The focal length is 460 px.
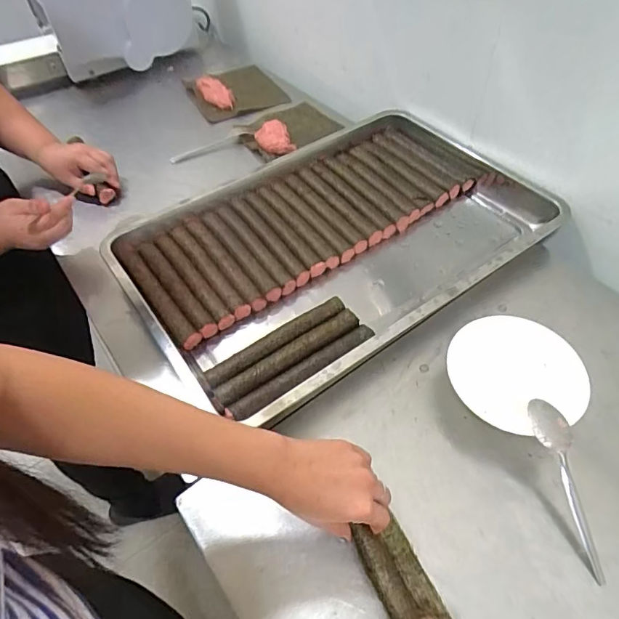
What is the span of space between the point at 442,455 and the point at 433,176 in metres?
0.47

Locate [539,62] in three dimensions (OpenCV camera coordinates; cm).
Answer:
(30.1, -32.3, 60.1)

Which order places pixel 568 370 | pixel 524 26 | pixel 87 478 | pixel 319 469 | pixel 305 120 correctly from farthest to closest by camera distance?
pixel 87 478 → pixel 305 120 → pixel 524 26 → pixel 568 370 → pixel 319 469

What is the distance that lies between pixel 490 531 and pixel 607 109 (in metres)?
0.51

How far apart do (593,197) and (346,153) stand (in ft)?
1.25

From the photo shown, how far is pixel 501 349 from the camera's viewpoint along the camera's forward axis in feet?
1.69

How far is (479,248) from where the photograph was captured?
658 mm

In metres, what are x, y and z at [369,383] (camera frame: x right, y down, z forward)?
(0.072, 0.089, 0.549)

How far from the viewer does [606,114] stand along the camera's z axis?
0.57m

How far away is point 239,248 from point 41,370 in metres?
0.38

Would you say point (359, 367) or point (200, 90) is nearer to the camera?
point (359, 367)

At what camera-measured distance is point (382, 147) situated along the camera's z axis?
2.614ft

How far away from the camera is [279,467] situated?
1.207 ft

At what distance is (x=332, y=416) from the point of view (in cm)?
51.9

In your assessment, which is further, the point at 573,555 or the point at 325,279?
the point at 325,279

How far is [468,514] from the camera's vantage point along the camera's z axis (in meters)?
0.45

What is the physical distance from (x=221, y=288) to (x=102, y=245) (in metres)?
0.18

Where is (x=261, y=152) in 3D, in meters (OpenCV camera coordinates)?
(-0.086, -0.284, 0.833)

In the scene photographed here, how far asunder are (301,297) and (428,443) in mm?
265

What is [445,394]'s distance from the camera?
1.759 ft

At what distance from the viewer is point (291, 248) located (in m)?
0.67

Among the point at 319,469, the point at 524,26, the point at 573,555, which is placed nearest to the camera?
the point at 319,469

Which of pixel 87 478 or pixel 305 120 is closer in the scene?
pixel 305 120
